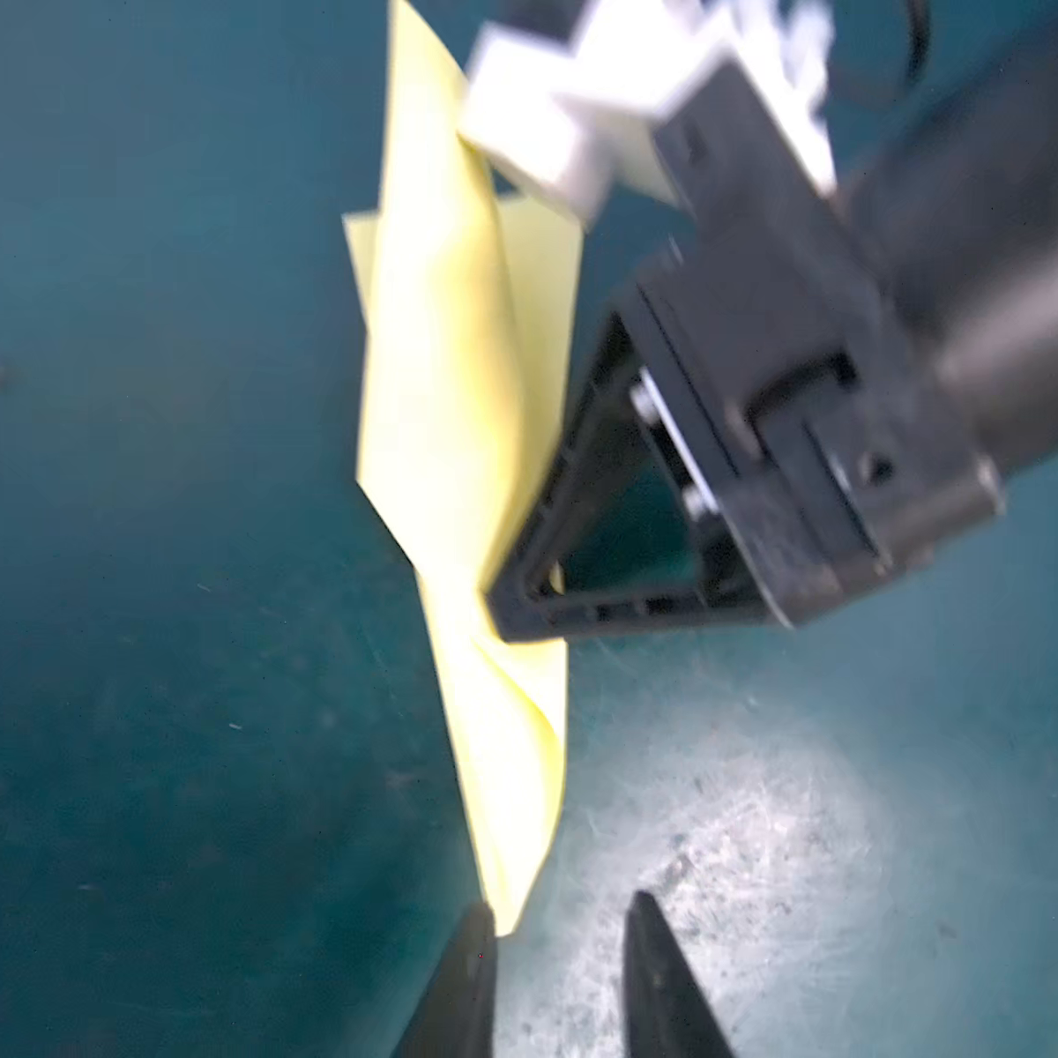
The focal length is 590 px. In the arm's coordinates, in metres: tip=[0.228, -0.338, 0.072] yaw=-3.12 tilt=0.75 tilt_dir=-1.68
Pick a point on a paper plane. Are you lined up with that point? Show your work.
Paper plane: pixel (455, 412)
Where the gripper would land if it went straight down: (527, 830)
Error right in the picture ≈ -0.022 m
Error up in the picture ≈ 0.098 m
Picture right, in the arm's axes = (cos(yaw), sin(yaw)) = (cos(-3.12), sin(-3.12)) = (-1.000, -0.022)
Picture up, in the arm's axes = (-sin(yaw), cos(yaw)) = (0.022, -1.000)
Move = error right × picture right + error up × picture up = -0.022 × (-1.000, -0.022) + 0.098 × (0.022, -1.000) = (0.024, -0.098) m
Goal = tip + move = (0.228, -0.338) + (0.024, -0.098) = (0.252, -0.436) m
Distance to move = √(0.024² + (-0.098)²) = 0.101 m
Lined up (within 0.02 m)? 0.101 ≥ 0.02, so no
